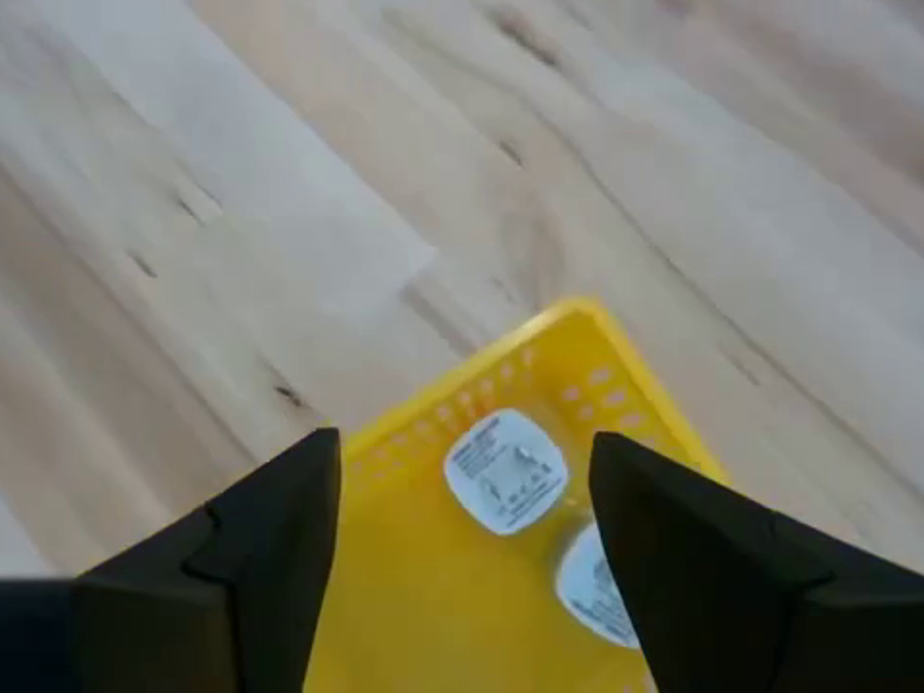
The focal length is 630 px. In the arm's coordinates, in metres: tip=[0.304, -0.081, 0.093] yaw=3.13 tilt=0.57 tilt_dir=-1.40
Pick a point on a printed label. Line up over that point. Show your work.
Printed label: pixel (509, 474)
Spot straight below the gripper: (473, 465)
Error right in the picture ~ 0.010 m
Error up in the picture ~ -0.002 m
Picture right, in the arm's axes = (cos(yaw), sin(yaw)) = (cos(3.13), sin(3.13)) = (-1.000, 0.012)
Picture up, in the arm's axes = (-sin(yaw), cos(yaw)) = (-0.012, -1.000)
Move = error right * picture right + error up * picture up = 0.010 * (-1.000, 0.012) + (-0.002) * (-0.012, -1.000) = (-0.010, 0.002) m
Goal = tip + move = (0.304, -0.081) + (-0.010, 0.002) = (0.294, -0.079) m
Distance to move = sqrt((-0.010)**2 + 0.002**2) = 0.010 m
Lined up before moving (within 0.02 m)? 0.010 < 0.02, so yes
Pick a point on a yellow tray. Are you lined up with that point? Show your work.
Yellow tray: pixel (443, 618)
Spot straight below the gripper: (473, 465)
Error right in the picture ~ -0.010 m
Error up in the picture ~ -0.048 m
Picture right, in the arm's axes = (cos(yaw), sin(yaw)) = (cos(3.13), sin(3.13)) = (-1.000, 0.012)
Picture up, in the arm's axes = (-sin(yaw), cos(yaw)) = (-0.012, -1.000)
Move = error right * picture right + error up * picture up = -0.010 * (-1.000, 0.012) + (-0.048) * (-0.012, -1.000) = (0.011, 0.048) m
Goal = tip + move = (0.304, -0.081) + (0.011, 0.048) = (0.315, -0.033) m
Distance to move = sqrt(0.011**2 + 0.048**2) = 0.049 m
Lined up (within 0.02 m)? 0.049 >= 0.02, so no
